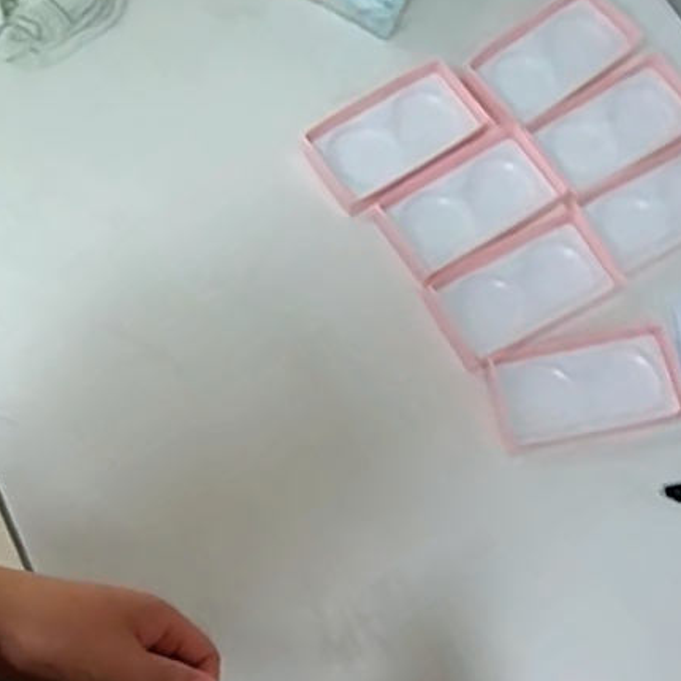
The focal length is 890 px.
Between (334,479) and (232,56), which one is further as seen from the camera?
(232,56)

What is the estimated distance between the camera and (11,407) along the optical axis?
0.69 metres

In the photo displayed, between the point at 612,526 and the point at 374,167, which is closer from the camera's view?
the point at 612,526

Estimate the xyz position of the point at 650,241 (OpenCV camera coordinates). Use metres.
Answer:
(0.257, -0.081, 0.772)

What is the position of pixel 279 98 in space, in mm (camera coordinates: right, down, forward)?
(-54, -209, 797)

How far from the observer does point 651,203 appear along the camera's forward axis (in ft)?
2.58

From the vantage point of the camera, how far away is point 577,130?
81.1 centimetres

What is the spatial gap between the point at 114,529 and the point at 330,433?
0.19 metres

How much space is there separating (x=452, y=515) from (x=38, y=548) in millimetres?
317

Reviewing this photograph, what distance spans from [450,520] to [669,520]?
17.1 centimetres

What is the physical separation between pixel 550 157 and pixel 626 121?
0.270 ft

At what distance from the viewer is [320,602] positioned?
0.66 m

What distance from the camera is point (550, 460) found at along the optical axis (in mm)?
705

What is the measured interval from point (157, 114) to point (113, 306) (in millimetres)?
179

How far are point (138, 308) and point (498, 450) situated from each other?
0.31 m

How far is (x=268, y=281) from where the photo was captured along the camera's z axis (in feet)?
2.48

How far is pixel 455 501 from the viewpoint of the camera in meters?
0.69

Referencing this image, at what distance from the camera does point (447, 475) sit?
706 mm

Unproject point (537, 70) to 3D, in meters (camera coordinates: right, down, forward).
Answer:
(0.172, -0.235, 0.821)

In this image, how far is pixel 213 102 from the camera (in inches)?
31.34

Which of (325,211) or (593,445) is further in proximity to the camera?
(325,211)
